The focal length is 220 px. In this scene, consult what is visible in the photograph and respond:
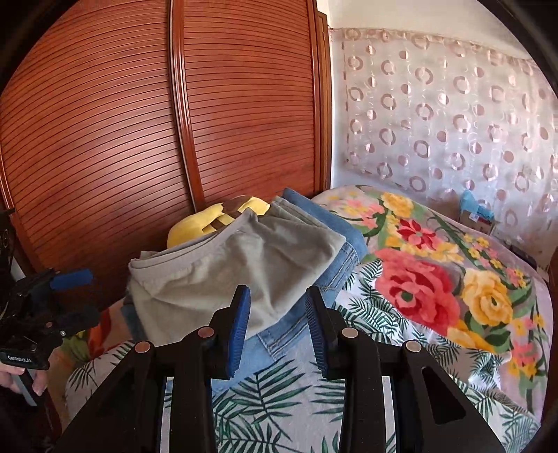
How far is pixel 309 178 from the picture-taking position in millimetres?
1228

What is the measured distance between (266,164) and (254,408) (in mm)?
965

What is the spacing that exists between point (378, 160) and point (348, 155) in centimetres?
32.6

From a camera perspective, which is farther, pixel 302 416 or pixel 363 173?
pixel 363 173

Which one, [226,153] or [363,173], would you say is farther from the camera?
[363,173]

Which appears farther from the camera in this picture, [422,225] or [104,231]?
[422,225]

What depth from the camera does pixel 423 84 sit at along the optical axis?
1069 mm

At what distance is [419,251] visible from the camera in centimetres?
72.4

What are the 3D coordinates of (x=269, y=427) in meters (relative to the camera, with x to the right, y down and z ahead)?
(-0.005, 0.194, 0.169)

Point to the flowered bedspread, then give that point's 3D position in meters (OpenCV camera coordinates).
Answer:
[436,296], at (0.520, 0.182, 0.557)

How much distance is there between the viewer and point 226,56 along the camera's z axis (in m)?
0.611

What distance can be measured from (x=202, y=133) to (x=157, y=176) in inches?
8.93

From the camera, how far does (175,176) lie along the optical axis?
2.367 feet

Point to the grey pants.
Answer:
(237, 272)

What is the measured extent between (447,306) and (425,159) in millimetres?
1380

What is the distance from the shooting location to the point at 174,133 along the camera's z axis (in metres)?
0.646

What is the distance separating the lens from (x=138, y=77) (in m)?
0.458

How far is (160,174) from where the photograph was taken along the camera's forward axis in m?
0.677

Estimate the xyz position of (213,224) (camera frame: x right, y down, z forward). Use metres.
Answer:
(-0.185, -0.048, 0.660)
